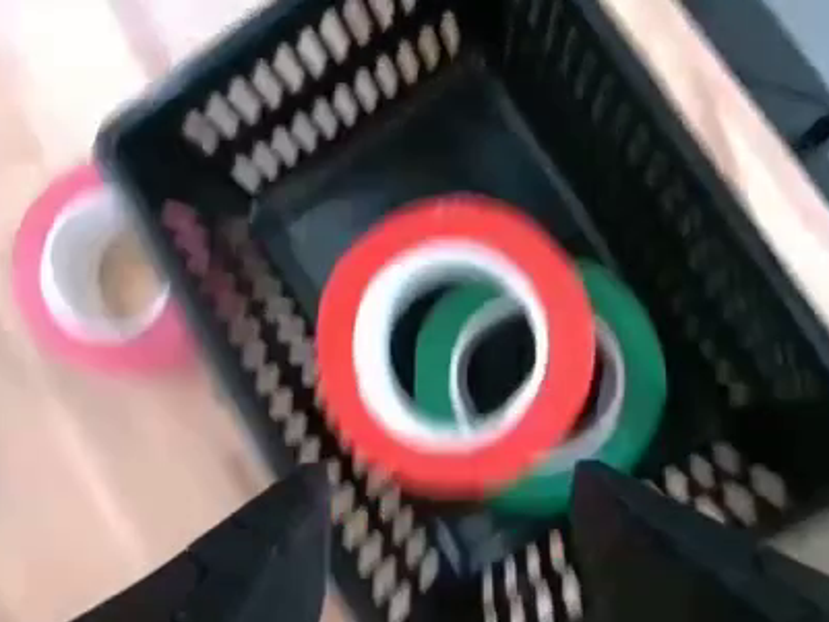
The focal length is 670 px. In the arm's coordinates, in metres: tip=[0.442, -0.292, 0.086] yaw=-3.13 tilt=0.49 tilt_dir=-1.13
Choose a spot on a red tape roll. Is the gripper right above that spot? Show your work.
Red tape roll: pixel (451, 238)
Going straight down, the gripper lands at: (478, 471)
Offset right in the image ≈ -0.005 m
Offset up in the image ≈ 0.051 m
Image right, in the arm's axes = (cos(yaw), sin(yaw)) = (cos(-3.13), sin(-3.13)) = (-1.000, -0.012)
Image up, in the arm's axes = (-sin(yaw), cos(yaw)) = (0.012, -1.000)
Move = offset right × image right + offset up × image up = -0.005 × (-1.000, -0.012) + 0.051 × (0.012, -1.000) = (0.006, -0.051) m
Goal = tip + move = (0.442, -0.292) + (0.006, -0.051) = (0.448, -0.343) m
Distance to move = √(0.006² + (-0.051)²) = 0.051 m
Lined up (within 0.02 m)? 0.051 ≥ 0.02, so no
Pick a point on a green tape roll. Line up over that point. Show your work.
Green tape roll: pixel (538, 494)
Going straight down, the gripper lands at: (478, 471)
Offset right in the image ≈ 0.012 m
Offset up in the image ≈ -0.007 m
Image right, in the arm's axes = (cos(yaw), sin(yaw)) = (cos(-3.13), sin(-3.13)) = (-1.000, -0.012)
Image up, in the arm's axes = (-sin(yaw), cos(yaw)) = (0.012, -1.000)
Move = offset right × image right + offset up × image up = 0.012 × (-1.000, -0.012) + (-0.007) × (0.012, -1.000) = (-0.012, 0.007) m
Goal = tip + move = (0.442, -0.292) + (-0.012, 0.007) = (0.430, -0.285) m
Distance to move = √((-0.012)² + 0.007²) = 0.014 m
Lined up already (within 0.02 m)? 0.014 < 0.02, so yes
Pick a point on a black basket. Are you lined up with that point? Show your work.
Black basket: pixel (364, 104)
Going straight down, the gripper lands at: (478, 471)
Offset right in the image ≈ -0.035 m
Offset up in the image ≈ 0.100 m
Image right, in the arm's axes = (cos(yaw), sin(yaw)) = (cos(-3.13), sin(-3.13)) = (-1.000, -0.012)
Image up, in the arm's axes = (-sin(yaw), cos(yaw)) = (0.012, -1.000)
Move = offset right × image right + offset up × image up = -0.035 × (-1.000, -0.012) + 0.100 × (0.012, -1.000) = (0.036, -0.100) m
Goal = tip + move = (0.442, -0.292) + (0.036, -0.100) = (0.478, -0.392) m
Distance to move = √(0.036² + (-0.100)²) = 0.106 m
Lined up (within 0.02 m)? 0.106 ≥ 0.02, so no
